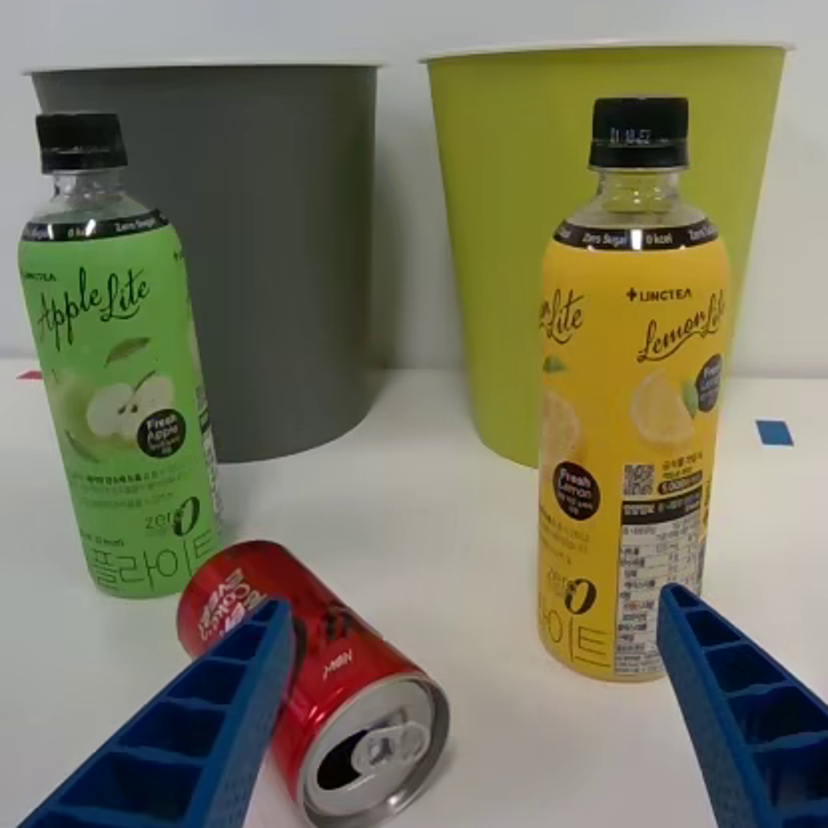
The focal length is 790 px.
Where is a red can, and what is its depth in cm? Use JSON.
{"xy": [322, 685], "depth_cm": 22.5}
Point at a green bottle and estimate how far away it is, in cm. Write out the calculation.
Pixel: (118, 386)
Opposite edges: (67, 113), (173, 592)
Span in pixels = sqrt((173 - 67)^2 + (592 - 113)^2) = 491 px
Real span ≈ 20.4 cm
Depth = focal length * real span / span in pixels = 790 * 20.4 / 491 = 32.8 cm
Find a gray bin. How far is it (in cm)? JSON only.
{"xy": [248, 248], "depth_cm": 43.0}
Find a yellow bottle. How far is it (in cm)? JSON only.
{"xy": [629, 406], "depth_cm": 25.2}
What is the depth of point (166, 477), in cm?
33.1
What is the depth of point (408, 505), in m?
0.428
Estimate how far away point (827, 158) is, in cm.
53.8
